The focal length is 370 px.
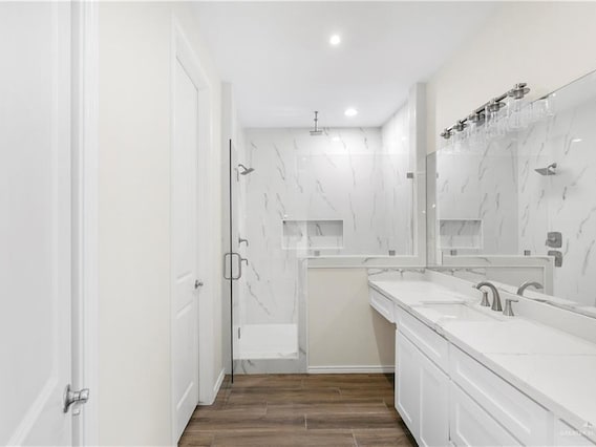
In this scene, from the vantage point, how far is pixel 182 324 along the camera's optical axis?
7.22ft

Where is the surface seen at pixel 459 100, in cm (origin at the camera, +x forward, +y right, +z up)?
(283, 121, 93)

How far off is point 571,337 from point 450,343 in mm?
501

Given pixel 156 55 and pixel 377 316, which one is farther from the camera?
pixel 377 316

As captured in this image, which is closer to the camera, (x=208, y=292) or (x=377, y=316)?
(x=208, y=292)

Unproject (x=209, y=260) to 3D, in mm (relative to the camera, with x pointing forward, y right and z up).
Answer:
(2670, -651, -273)

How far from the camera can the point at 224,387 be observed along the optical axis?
9.86 ft

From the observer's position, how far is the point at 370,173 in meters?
3.51

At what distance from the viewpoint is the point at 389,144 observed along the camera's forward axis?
14.6ft

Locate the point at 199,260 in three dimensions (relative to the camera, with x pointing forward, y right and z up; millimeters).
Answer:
(2610, -704, -267)

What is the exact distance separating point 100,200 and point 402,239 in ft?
9.33

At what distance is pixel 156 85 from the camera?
1.62 m

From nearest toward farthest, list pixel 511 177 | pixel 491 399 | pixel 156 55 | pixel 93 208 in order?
pixel 93 208 → pixel 491 399 → pixel 156 55 → pixel 511 177

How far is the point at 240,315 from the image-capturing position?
11.3ft

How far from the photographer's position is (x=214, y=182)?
2893 mm

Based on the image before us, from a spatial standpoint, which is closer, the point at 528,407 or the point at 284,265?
the point at 528,407

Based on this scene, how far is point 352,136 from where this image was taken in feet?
16.0

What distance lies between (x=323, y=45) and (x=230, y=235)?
1.65 meters

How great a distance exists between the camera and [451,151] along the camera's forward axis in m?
2.94

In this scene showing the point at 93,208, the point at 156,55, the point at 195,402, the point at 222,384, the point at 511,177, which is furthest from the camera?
the point at 222,384

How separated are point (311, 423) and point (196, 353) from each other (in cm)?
92

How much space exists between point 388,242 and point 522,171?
150 cm

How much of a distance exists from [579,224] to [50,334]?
199cm
